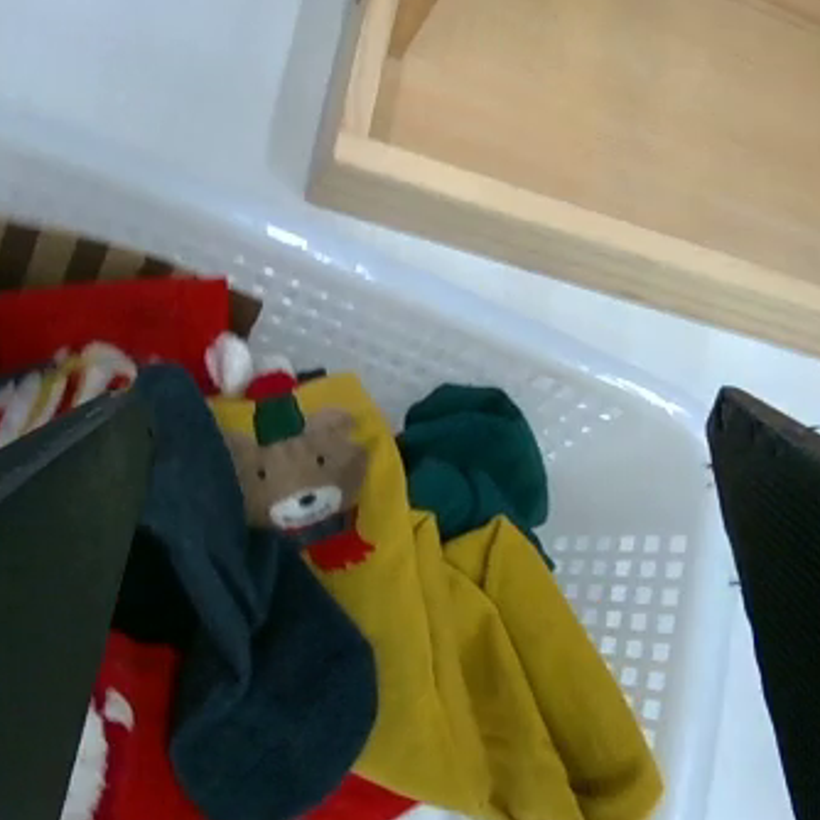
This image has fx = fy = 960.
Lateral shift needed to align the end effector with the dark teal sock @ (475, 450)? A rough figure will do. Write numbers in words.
right by two centimetres
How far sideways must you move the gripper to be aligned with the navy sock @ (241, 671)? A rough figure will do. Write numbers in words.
left by five centimetres
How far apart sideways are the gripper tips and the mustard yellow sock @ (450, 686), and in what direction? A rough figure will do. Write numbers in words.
right by one centimetre
